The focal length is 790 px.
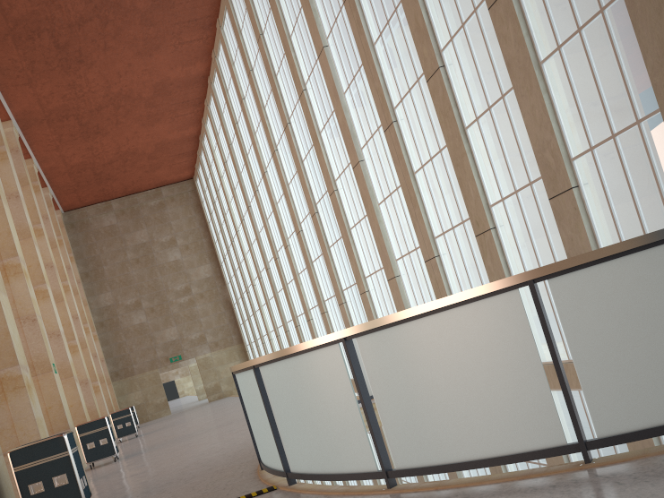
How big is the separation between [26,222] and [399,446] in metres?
29.0

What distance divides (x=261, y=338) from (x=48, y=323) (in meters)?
20.5

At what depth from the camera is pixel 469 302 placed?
7.34 m

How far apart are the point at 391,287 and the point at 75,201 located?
135 ft

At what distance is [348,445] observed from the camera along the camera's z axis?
8.67m

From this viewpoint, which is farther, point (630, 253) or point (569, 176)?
point (569, 176)

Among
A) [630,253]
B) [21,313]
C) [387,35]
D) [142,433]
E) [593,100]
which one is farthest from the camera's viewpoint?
[142,433]

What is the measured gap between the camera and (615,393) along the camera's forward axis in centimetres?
680

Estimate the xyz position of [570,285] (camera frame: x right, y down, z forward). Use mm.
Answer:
(2036, 319, 6934)

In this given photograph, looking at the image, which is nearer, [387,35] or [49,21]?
[387,35]

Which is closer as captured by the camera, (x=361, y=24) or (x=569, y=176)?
(x=569, y=176)

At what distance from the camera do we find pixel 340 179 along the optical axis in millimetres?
25983

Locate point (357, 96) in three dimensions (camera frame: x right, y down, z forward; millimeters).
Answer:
(694, -4174, 22512)

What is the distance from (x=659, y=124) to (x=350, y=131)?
42.2ft

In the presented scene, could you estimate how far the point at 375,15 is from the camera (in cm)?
1984

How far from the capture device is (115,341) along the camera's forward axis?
5975cm

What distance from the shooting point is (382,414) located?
8164 mm

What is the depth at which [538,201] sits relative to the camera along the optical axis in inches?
584

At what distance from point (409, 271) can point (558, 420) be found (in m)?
15.2

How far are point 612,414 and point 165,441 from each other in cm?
2385

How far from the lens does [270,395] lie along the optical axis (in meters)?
10.1

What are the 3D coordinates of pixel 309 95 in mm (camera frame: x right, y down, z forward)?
(-765, -5045, 26927)

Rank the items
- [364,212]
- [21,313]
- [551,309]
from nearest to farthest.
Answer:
[551,309], [364,212], [21,313]
